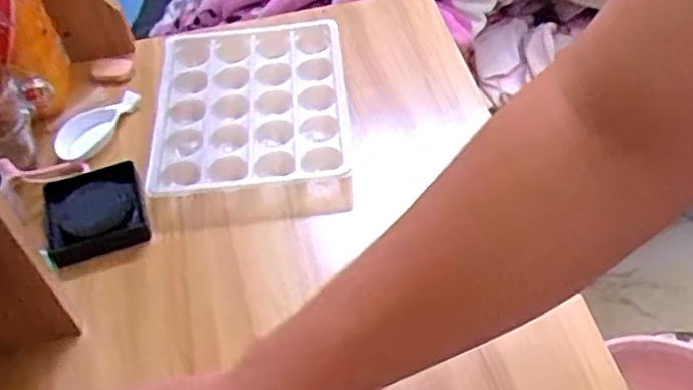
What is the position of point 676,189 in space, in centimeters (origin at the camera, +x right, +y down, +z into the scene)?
(16.0, -0.3, 33.1)

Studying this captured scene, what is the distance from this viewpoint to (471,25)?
3.355 ft

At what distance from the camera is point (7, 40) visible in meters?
0.579

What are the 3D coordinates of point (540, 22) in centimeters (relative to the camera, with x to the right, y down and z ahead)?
(32.3, -28.6, 113.8)

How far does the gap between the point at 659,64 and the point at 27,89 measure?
1.606ft

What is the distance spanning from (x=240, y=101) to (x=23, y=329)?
265 millimetres

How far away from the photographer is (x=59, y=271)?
53.7 centimetres

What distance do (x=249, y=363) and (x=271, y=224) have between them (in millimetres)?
181

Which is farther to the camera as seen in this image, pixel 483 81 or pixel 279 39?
pixel 483 81

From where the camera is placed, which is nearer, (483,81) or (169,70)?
(169,70)

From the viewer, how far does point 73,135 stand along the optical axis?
61.7 centimetres

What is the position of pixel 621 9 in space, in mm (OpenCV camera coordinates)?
(130, -88, 324)

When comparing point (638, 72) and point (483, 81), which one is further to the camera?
point (483, 81)

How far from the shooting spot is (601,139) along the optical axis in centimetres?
33.3

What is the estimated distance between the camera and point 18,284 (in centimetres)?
47.1

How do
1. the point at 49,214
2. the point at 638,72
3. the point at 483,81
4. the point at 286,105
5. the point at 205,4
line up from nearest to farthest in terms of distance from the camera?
1. the point at 638,72
2. the point at 49,214
3. the point at 286,105
4. the point at 205,4
5. the point at 483,81

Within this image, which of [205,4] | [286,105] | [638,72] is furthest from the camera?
[205,4]

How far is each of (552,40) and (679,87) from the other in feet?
2.767

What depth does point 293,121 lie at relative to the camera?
1.993ft

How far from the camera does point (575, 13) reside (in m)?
1.141

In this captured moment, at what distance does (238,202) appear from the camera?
1.835 ft

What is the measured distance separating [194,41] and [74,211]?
8.41 inches
